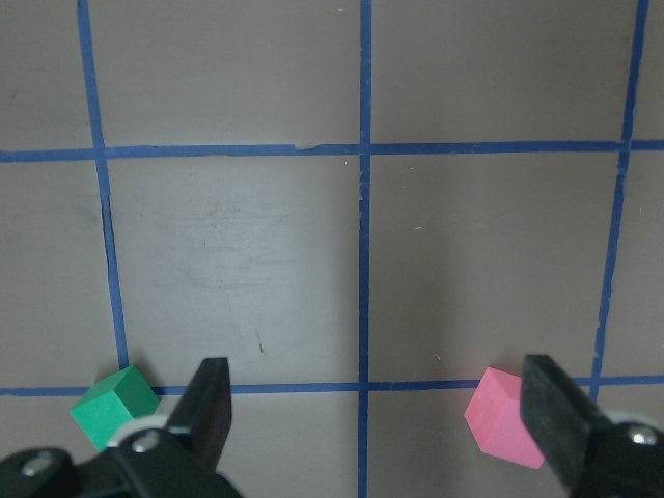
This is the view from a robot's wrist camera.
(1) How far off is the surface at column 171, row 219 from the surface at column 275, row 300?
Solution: 0.12 m
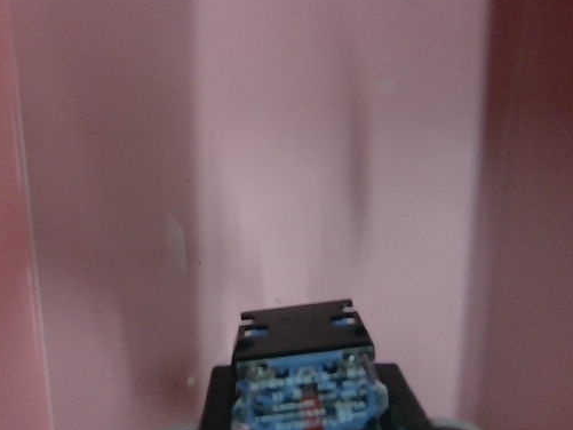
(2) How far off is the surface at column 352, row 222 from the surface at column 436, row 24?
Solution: 0.07 m
